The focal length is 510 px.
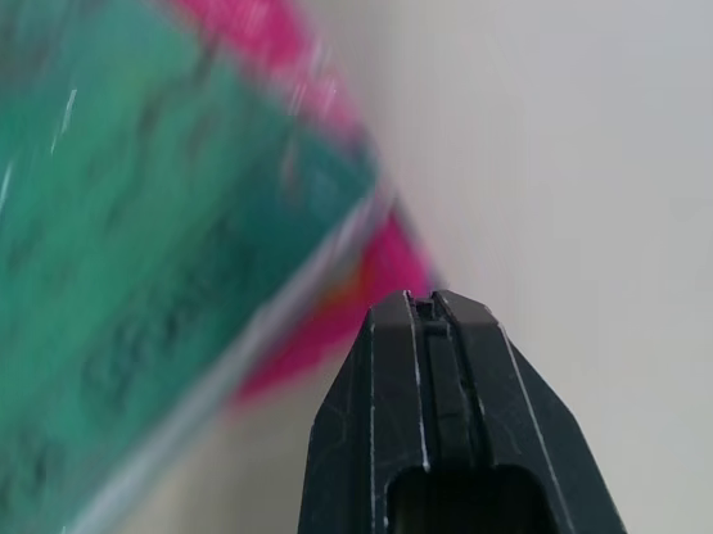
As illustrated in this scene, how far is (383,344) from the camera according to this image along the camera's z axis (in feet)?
0.231

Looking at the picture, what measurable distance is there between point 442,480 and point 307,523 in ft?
0.052

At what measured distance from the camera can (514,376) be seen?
0.219ft

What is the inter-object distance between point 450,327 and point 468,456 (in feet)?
0.069

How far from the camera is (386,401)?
6.3 centimetres

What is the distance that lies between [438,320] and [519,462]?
27 mm

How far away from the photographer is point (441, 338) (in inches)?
2.88

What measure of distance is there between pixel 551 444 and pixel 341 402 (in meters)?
0.027

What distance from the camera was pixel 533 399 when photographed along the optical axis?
65 millimetres

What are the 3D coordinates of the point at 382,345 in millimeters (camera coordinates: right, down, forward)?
(4, 11, 70)

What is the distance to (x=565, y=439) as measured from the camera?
61mm

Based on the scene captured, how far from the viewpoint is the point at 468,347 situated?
70mm

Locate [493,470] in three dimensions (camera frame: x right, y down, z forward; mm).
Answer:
(16, 23, 58)

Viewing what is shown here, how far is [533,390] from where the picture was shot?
0.066 metres

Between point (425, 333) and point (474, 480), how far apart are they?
22mm

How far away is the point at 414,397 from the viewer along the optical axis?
0.209 ft

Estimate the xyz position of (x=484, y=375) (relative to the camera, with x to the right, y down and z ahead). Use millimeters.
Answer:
(17, 14, 66)
